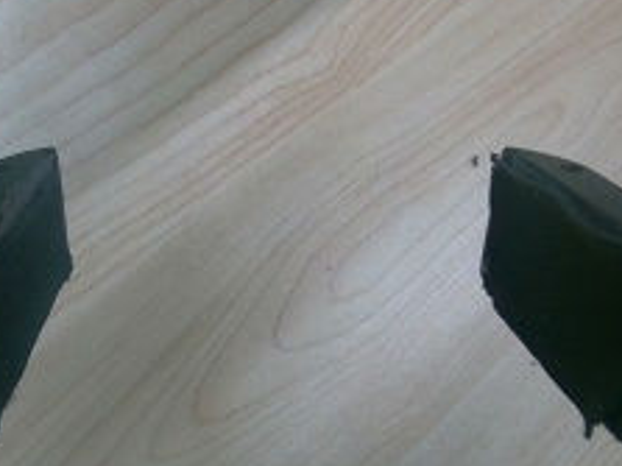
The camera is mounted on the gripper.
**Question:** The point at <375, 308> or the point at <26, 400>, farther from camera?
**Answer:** In terms of distance to the camera, between the point at <375, 308> and the point at <26, 400> the larger belongs to the point at <375, 308>.

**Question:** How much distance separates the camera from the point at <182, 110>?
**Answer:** The camera is separated from the point at <182, 110> by 6.9 in.

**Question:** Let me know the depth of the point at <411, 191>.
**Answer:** The point at <411, 191> is at a depth of 7.6 in.

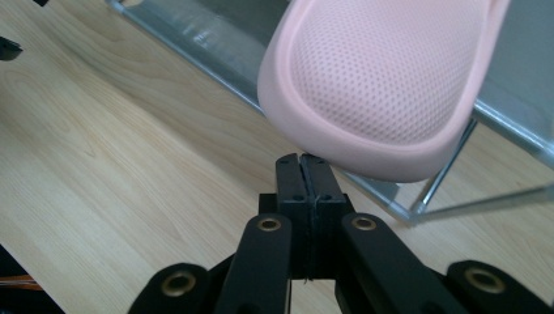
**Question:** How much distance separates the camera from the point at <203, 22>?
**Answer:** The camera is separated from the point at <203, 22> by 15.2 in.

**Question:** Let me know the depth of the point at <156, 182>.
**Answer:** The point at <156, 182> is at a depth of 12.6 in.

